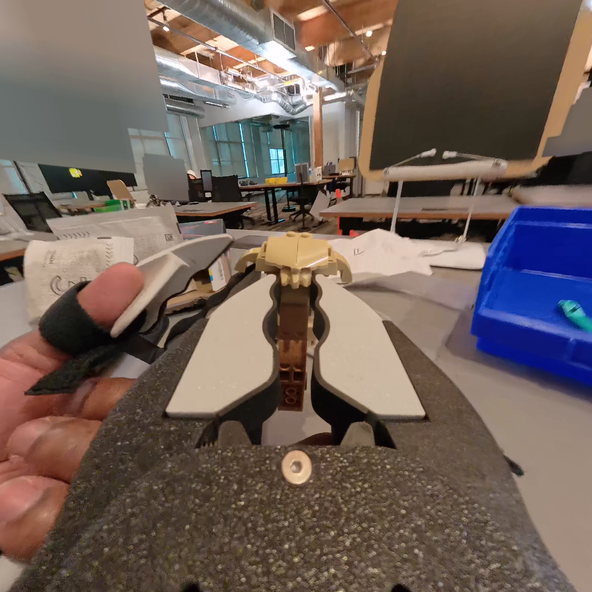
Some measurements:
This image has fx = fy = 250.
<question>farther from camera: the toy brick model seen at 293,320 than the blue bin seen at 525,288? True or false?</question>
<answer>false</answer>
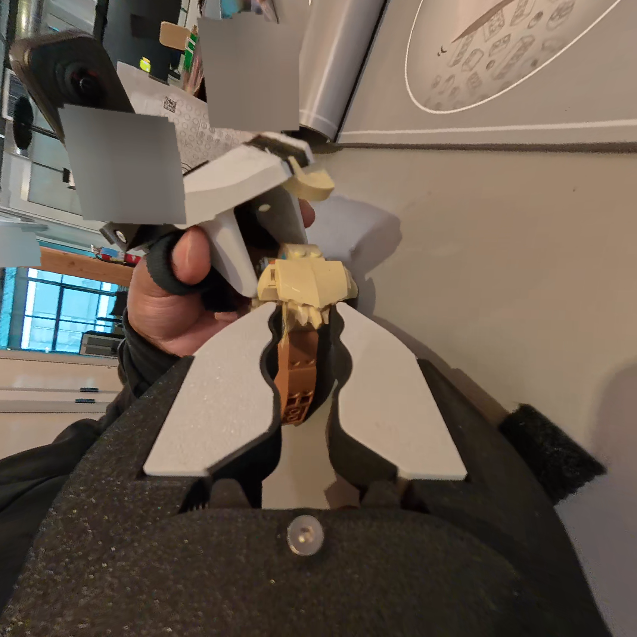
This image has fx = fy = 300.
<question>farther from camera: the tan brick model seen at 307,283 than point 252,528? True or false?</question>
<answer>true</answer>
